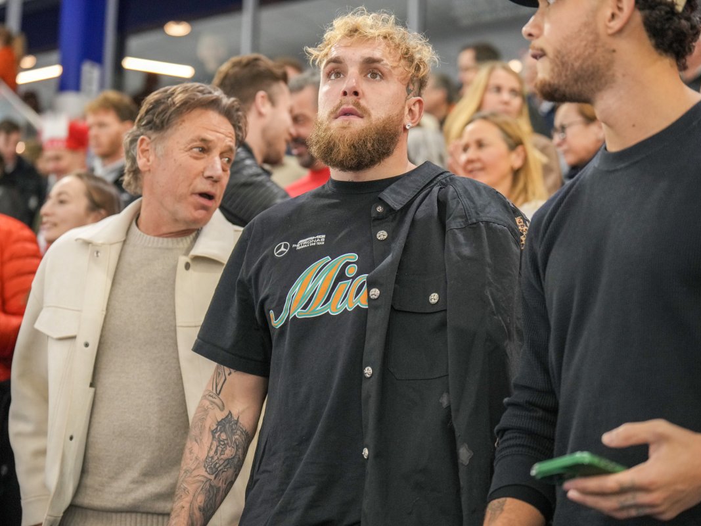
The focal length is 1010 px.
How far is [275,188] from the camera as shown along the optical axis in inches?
162

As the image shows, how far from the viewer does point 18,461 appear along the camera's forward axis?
371cm

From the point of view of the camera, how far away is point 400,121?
305 cm

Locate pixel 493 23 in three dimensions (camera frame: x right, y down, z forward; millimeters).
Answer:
(1349, -2259, 9606)

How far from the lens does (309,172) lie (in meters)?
5.48

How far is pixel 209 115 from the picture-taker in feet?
12.7

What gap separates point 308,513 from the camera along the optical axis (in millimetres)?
2593

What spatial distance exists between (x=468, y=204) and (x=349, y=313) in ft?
1.48

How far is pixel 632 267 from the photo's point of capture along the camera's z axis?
2.07 m

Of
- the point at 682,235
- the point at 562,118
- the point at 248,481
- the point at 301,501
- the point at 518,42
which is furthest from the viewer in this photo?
the point at 518,42

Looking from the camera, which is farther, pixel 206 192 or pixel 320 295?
pixel 206 192

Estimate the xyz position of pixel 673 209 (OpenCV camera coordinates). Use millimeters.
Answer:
(647, -107, 2039)

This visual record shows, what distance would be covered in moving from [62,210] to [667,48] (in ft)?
11.7

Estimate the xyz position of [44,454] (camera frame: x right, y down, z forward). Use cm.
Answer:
(-112, 70, 370)

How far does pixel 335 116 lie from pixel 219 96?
1.00 metres

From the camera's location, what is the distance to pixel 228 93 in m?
4.83

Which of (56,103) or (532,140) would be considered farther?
(56,103)

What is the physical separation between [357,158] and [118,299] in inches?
47.5

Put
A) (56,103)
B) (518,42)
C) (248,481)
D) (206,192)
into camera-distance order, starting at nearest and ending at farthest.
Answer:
(248,481) → (206,192) → (518,42) → (56,103)

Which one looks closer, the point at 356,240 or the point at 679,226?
the point at 679,226

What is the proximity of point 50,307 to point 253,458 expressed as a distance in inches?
46.2

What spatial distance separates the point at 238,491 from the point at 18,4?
13.1 meters

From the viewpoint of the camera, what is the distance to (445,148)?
6.10 m
